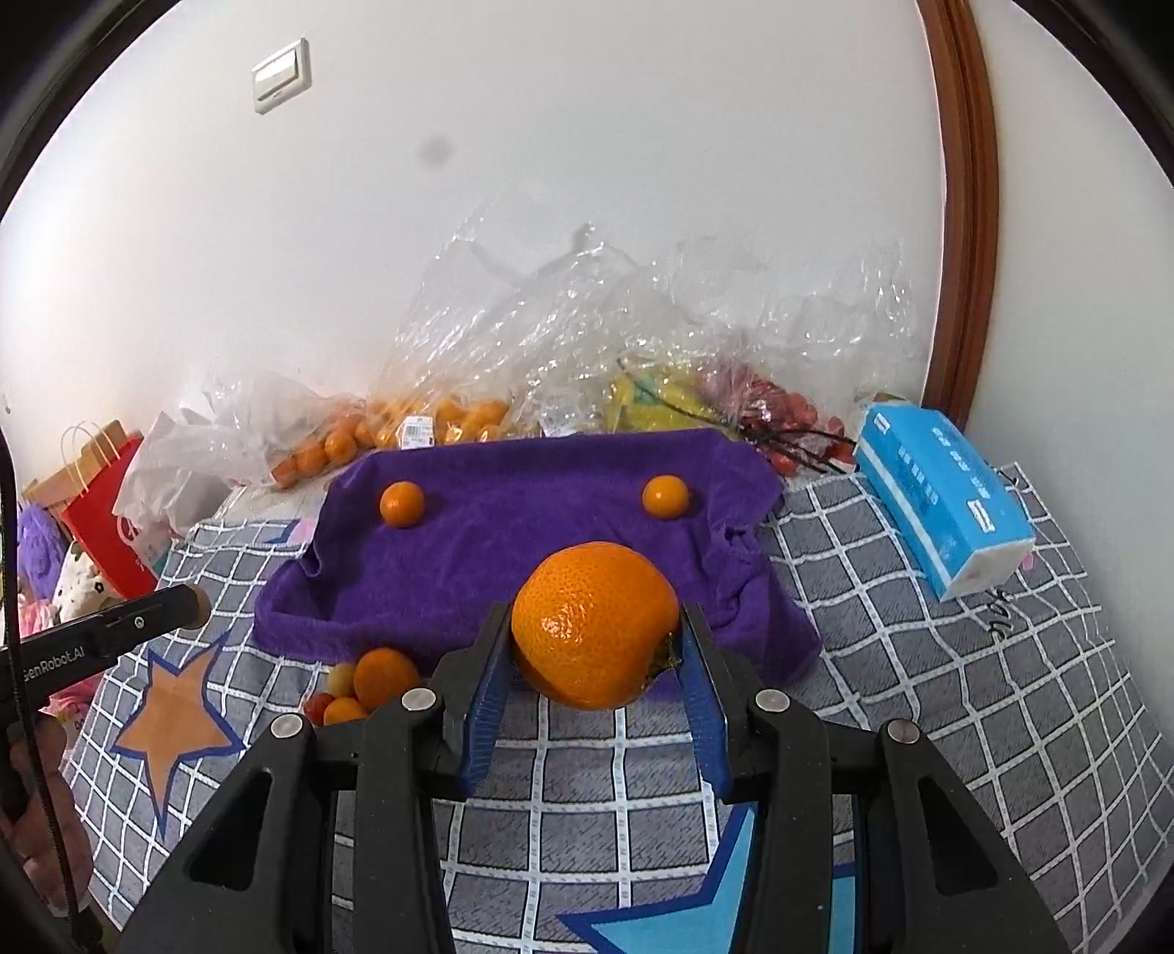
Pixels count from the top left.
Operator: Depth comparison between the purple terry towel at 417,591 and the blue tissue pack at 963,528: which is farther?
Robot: The purple terry towel.
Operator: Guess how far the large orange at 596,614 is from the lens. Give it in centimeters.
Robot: Approx. 9.8cm.
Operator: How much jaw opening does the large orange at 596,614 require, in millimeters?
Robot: Approx. 41mm.
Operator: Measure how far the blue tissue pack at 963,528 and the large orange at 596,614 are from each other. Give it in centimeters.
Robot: Approx. 25.6cm.
